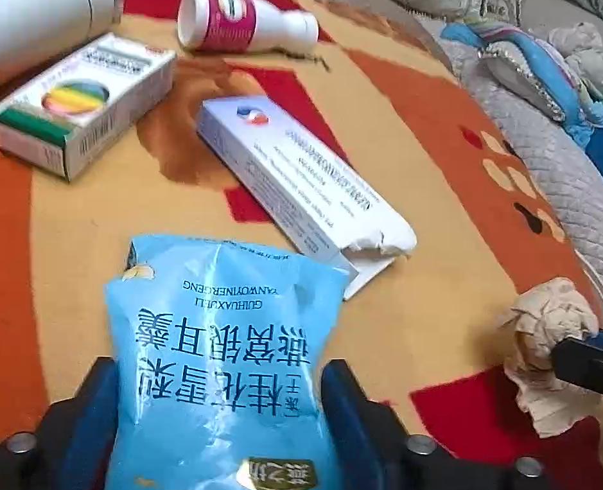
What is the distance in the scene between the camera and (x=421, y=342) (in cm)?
17.7

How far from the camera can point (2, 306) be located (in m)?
0.114

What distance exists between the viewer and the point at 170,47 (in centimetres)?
26.4

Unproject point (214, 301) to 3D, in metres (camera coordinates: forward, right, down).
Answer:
(0.117, -0.026, 0.017)

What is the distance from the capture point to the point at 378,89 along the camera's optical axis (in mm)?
331

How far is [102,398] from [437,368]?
0.475 ft

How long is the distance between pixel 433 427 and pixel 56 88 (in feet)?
0.775

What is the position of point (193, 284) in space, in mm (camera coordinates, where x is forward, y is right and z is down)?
(119, -33, 12)

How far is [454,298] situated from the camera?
203 millimetres

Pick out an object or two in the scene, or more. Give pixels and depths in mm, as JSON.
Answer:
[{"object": "long white carton", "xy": [290, 178], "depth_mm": 180}, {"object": "pink-labelled white bottle", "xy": [238, 22], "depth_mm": 254}, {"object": "blue snack packet", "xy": [220, 404], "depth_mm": 99}, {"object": "white cylindrical flask", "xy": [2, 45], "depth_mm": 153}]

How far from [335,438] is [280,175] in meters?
0.118

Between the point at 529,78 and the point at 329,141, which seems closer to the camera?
the point at 329,141

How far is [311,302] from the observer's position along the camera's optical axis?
0.135 m

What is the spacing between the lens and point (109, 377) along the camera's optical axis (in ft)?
0.303

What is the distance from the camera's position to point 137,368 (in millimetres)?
100

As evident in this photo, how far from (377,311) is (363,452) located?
0.100m

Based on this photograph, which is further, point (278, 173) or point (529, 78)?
point (529, 78)

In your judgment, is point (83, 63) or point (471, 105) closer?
point (83, 63)
